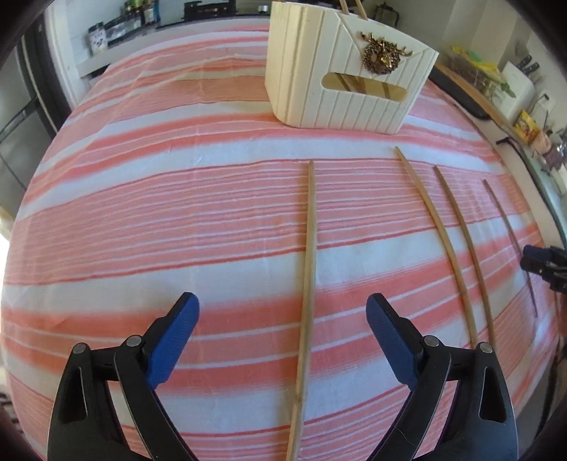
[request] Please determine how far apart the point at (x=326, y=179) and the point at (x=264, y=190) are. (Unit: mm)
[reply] roughly 52 millimetres
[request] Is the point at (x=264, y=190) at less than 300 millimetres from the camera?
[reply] yes
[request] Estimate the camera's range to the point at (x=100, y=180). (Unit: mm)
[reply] roughly 149 millimetres
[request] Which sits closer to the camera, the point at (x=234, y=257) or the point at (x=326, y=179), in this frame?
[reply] the point at (x=234, y=257)
